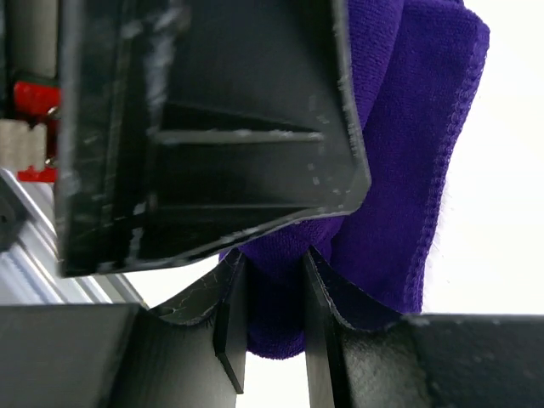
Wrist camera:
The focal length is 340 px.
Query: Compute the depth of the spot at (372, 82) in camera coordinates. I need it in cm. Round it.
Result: I'd say 12 cm.
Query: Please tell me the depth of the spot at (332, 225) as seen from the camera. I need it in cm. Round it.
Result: Approximately 14 cm.
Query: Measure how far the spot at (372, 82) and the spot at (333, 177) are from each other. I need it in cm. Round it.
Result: About 5 cm, straight-line.
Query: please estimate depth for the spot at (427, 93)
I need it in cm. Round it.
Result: Looks like 13 cm.
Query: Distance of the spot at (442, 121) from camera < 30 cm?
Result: Yes
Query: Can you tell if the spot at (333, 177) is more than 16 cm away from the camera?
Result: No
